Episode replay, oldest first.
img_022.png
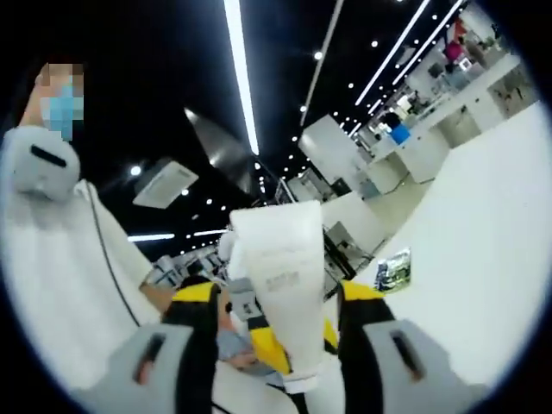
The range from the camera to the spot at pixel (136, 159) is 6.6 feet.
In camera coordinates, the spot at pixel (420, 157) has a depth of 6.6 feet.
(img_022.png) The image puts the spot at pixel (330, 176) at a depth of 15.9 feet.
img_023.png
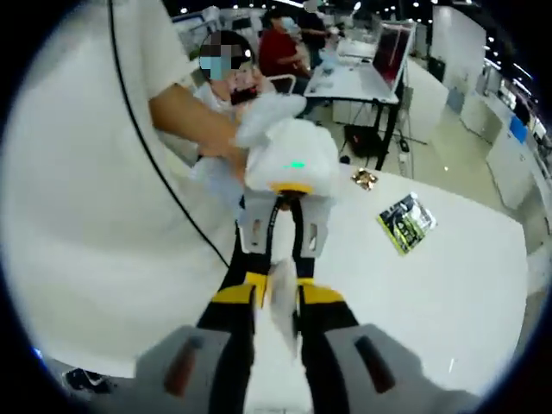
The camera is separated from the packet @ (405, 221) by 1.2 feet.
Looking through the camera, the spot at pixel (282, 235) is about 1.3 feet away.
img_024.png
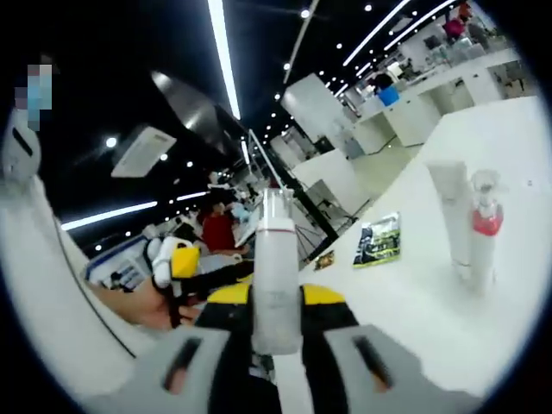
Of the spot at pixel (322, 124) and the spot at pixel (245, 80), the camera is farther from the spot at pixel (322, 124).
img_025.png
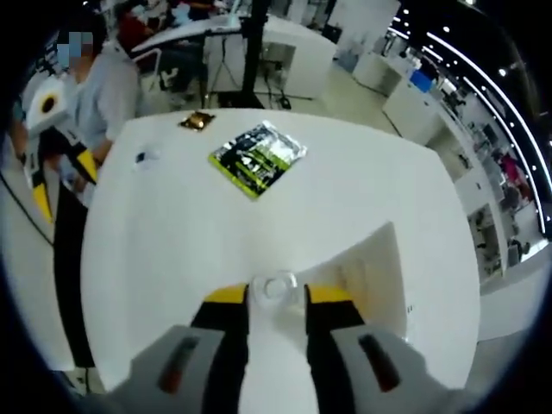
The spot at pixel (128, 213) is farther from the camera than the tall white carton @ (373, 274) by 0.4 feet.
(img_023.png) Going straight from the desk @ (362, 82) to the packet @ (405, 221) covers 1.4 feet.
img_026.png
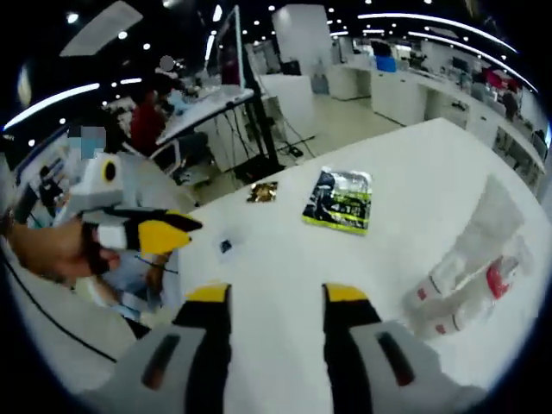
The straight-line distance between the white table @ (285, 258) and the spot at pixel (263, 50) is 18.1 feet.
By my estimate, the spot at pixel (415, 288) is 0.6 feet from the camera.
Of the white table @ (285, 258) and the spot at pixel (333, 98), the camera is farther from the spot at pixel (333, 98).
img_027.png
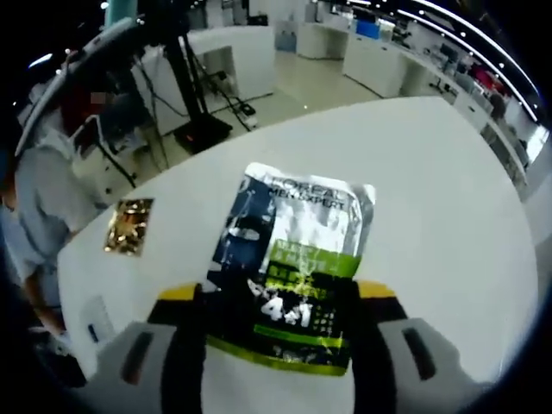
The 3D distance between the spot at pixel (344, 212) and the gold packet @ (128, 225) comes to 0.7 feet.
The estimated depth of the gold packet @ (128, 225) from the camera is 0.5 feet.
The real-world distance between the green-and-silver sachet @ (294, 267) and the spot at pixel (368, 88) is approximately 8.7 feet.
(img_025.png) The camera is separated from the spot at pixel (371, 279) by 0.3 feet.
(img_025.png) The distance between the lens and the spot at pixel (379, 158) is 1.3 feet.
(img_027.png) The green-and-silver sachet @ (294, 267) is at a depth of 0.4 feet.
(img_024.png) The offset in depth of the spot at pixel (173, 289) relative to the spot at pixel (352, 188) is -5.9 feet.
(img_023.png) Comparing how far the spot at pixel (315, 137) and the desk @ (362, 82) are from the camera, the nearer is the spot at pixel (315, 137).
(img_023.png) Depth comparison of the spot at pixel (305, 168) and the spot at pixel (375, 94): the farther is the spot at pixel (375, 94).
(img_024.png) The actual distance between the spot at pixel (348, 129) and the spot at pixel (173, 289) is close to 13.6 feet.
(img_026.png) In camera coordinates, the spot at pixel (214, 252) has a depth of 1.0 feet.
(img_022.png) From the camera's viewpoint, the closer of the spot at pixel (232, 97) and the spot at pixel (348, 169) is the spot at pixel (232, 97).
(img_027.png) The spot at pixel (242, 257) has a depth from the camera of 0.4 feet.
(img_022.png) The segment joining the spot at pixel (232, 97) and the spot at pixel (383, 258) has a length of 9.1 feet.
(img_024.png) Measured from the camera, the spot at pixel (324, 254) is 1.7 feet away.
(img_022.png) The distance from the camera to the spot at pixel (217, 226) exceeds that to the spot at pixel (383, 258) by 16.4 feet.
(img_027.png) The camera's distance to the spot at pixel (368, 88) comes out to 6.0 feet.
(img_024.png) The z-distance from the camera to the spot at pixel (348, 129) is 11.6 feet.
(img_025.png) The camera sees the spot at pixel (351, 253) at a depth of 0.3 feet.
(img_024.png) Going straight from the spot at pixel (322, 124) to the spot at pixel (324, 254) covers 14.0 feet.
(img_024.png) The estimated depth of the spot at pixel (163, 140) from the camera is 7.5 feet.
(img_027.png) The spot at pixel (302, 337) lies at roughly 0.3 feet from the camera.
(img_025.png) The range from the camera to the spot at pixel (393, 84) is 7.7 feet.
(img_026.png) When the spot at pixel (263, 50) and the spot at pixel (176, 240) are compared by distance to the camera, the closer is the spot at pixel (176, 240).
